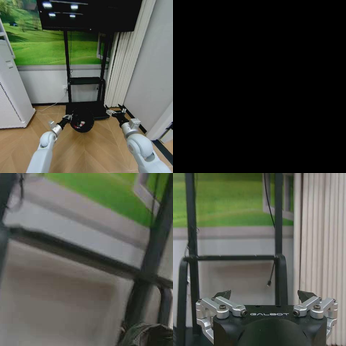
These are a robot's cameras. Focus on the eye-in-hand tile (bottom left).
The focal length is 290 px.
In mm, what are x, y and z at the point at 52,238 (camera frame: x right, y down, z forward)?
(-69, -41, 604)

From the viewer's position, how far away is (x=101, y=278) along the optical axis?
102.1 cm

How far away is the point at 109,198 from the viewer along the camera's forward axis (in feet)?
3.315

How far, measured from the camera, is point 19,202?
0.871 meters

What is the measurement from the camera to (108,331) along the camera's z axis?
1.053 meters

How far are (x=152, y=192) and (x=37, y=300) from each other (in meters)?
0.588

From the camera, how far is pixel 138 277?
30.16 inches

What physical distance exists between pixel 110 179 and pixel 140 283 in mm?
372

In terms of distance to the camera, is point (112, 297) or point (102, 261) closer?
point (102, 261)

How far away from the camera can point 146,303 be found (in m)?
0.993

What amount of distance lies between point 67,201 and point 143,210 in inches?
12.00

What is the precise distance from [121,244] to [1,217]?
0.473 meters

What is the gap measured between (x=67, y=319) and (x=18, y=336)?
0.172 meters

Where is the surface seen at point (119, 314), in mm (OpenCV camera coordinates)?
(129, 209, 1071)

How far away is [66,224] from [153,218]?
35.0 cm

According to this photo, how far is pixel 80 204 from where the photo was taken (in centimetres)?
96.4

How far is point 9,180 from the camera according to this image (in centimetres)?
72.1

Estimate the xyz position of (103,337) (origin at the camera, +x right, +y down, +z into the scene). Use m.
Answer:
(0.064, 0.295, 1.045)

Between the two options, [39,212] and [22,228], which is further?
[39,212]

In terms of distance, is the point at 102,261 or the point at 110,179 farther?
the point at 110,179

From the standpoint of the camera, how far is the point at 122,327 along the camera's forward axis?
2.925 ft

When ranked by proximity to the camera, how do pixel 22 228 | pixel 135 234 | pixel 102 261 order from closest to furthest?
pixel 22 228 → pixel 102 261 → pixel 135 234

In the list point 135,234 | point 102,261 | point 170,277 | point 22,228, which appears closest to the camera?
point 22,228
